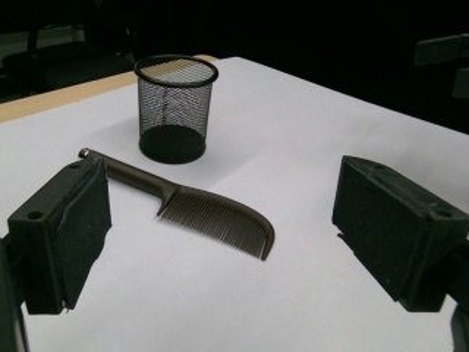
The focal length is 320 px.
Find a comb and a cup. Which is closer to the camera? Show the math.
Comb: pixel (197, 209), depth: about 30.4 cm
Cup: pixel (170, 125), depth: about 34.2 cm
Comparison: 30.4 < 34.2
Answer: comb
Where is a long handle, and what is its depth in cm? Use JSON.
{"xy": [123, 172], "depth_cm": 32.6}
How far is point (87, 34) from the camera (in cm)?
172.7
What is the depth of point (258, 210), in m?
0.322
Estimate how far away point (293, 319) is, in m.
0.233
